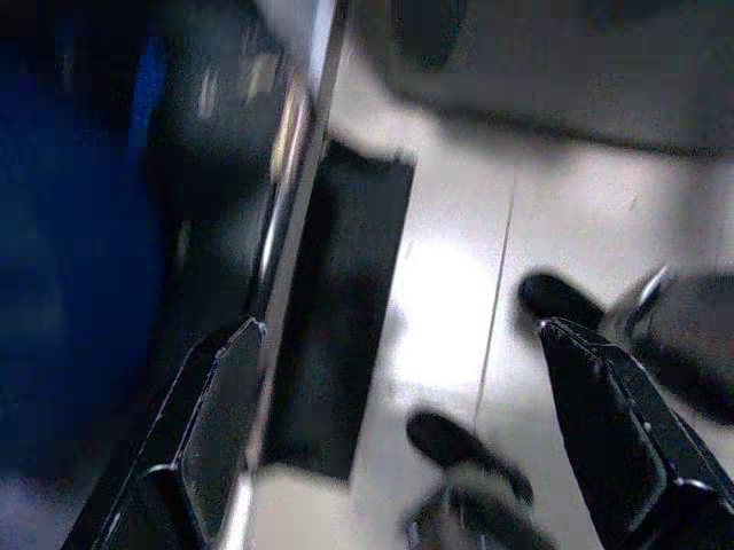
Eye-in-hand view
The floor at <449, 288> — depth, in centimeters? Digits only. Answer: 69.5
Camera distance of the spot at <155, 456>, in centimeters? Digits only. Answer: 6.8
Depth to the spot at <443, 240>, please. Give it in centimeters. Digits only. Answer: 70.1
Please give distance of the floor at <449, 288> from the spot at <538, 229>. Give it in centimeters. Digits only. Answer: 15.8
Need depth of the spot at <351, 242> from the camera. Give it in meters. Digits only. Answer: 0.690
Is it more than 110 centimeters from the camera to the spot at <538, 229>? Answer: nope
